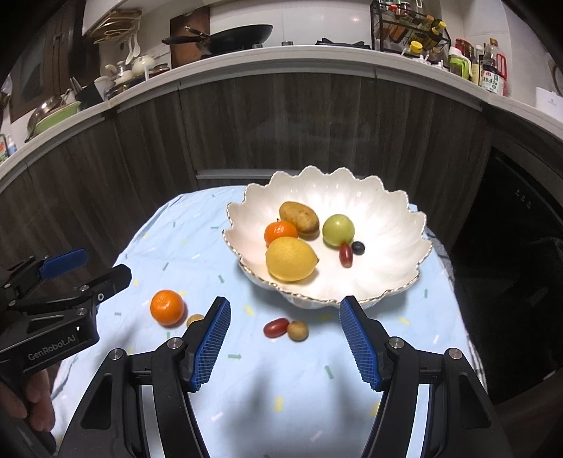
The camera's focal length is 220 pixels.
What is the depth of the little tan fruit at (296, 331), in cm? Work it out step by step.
True size ≈ 2.3 cm
Edge pixels: (286, 331), (308, 331)
Apparent size = 308 - 286 = 22 px
Distance from the camera = focal length * true size / apparent size = 220 * 2.3 / 22 = 23.0 cm
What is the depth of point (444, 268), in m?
0.270
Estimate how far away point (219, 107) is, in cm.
53.9
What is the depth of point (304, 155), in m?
0.608
